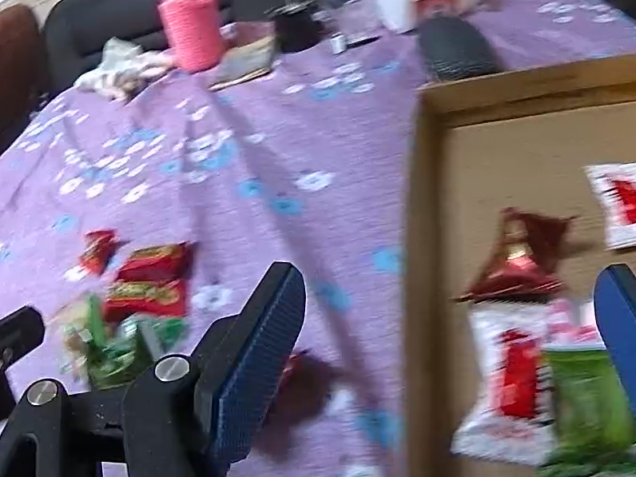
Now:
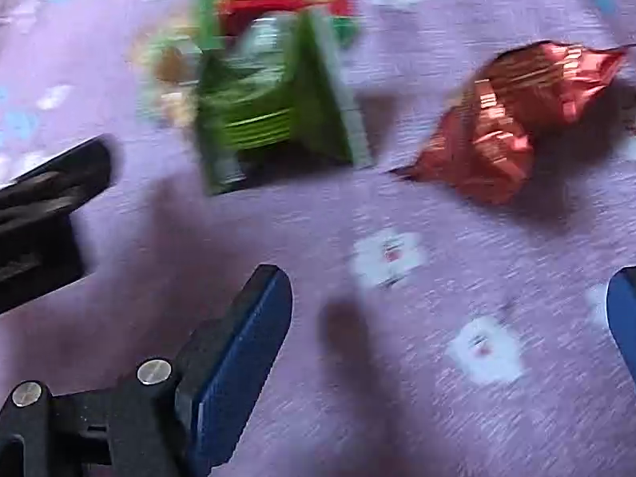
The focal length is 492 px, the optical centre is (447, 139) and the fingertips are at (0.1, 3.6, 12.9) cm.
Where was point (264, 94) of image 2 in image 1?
[124, 369]
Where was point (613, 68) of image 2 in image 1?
[291, 366]
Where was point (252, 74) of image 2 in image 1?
[122, 355]
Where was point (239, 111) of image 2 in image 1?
[111, 379]
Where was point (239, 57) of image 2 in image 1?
[115, 342]
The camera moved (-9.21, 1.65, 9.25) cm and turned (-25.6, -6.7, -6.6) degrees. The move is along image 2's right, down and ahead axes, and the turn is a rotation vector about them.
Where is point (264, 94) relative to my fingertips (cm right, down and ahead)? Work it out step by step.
Match in image 1: (124, 369)
Lens distortion: too large to triangulate
Depth by eye: about 13.6 cm
Right of the camera: about -5.4 cm
Down from the camera: about -1.3 cm
From the fingertips = (right, down, depth) - fingertips = (-5.4, -1.3, 13.6) - (0.1, 3.6, 12.9) = (-5.5, -4.9, 0.7) cm
If I closed now, would that point be between the fingertips? no
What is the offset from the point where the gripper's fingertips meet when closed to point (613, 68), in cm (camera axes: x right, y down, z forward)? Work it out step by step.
Match in image 1: (291, 366)
Lens distortion: too large to triangulate
Depth by eye: about 12.4 cm
Right of the camera: about 4.4 cm
Down from the camera: about -1.9 cm
From the fingertips = (right, down, depth) - fingertips = (4.4, -1.9, 12.4) - (0.1, 3.6, 12.9) = (4.3, -5.5, -0.5) cm
If I closed now, would that point be between the fingertips? no
